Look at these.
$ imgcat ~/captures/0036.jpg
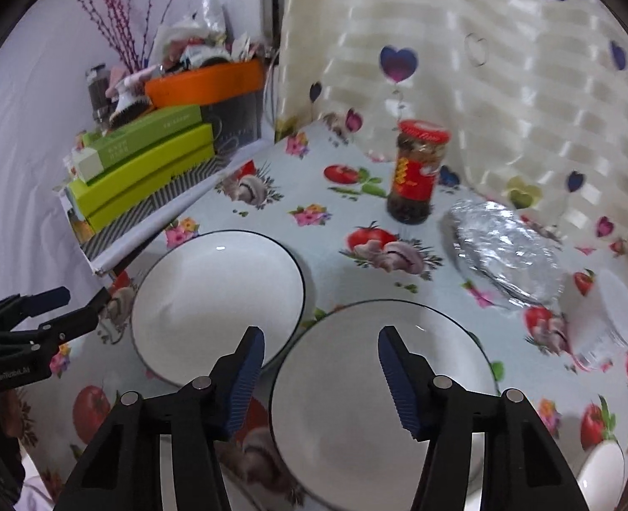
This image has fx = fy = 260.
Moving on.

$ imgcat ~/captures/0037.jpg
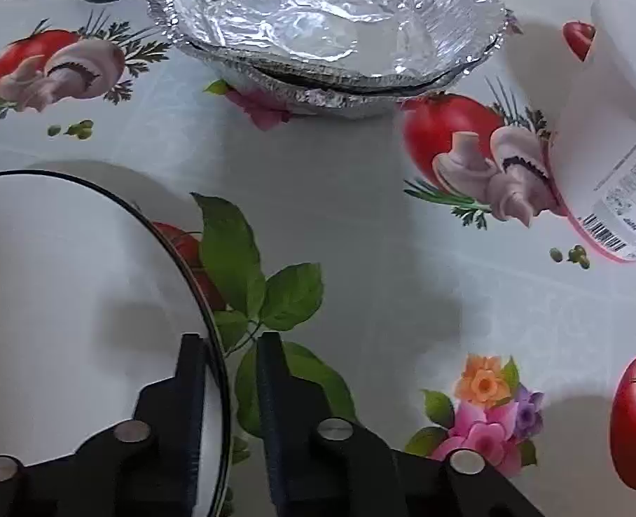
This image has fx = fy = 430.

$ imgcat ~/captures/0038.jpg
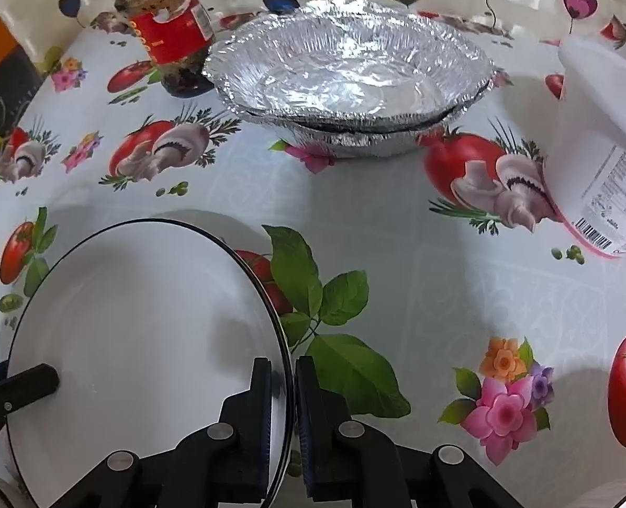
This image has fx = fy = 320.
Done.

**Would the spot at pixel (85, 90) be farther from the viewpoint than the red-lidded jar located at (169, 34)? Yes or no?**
yes

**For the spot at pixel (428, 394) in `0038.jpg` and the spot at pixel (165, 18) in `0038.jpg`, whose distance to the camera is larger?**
The spot at pixel (165, 18) in `0038.jpg` is farther.

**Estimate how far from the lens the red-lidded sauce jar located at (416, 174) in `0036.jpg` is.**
About 28.7 centimetres from the camera.

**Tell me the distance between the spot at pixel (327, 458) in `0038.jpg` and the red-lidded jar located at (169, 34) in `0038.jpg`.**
Estimated: 27.8 centimetres.

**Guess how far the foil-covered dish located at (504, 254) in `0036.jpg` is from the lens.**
Estimated at 29.2 centimetres.

